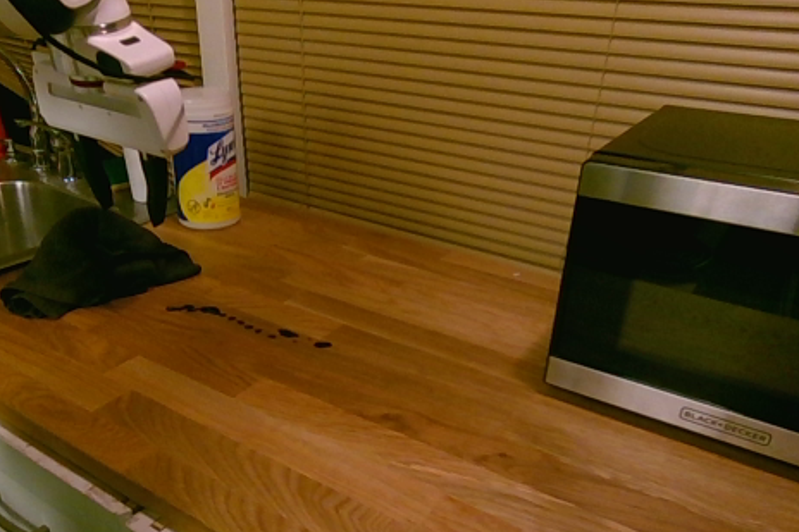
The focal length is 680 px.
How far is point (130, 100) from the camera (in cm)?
68.9
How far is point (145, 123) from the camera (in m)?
0.691
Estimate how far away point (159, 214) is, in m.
0.782
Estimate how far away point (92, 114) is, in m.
0.730
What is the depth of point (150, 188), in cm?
75.4
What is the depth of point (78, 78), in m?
0.689
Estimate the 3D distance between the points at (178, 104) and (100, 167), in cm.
16.6
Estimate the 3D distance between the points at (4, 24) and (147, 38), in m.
0.144
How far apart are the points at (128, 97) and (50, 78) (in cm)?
11.9
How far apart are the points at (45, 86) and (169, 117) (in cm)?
17.4
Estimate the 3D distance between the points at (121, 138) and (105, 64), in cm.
8.5
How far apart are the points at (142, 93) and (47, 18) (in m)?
0.111
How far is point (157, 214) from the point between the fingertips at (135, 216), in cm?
5.3
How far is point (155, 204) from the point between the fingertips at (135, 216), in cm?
6.1
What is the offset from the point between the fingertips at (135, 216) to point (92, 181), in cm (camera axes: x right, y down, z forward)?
-4.8, -3.9, -0.9
